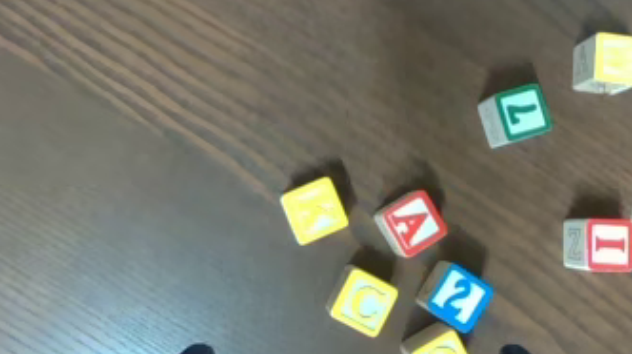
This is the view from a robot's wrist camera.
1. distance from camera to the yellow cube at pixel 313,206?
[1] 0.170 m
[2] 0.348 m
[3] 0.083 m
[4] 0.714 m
2
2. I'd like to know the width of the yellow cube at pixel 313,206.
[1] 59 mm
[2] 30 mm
2
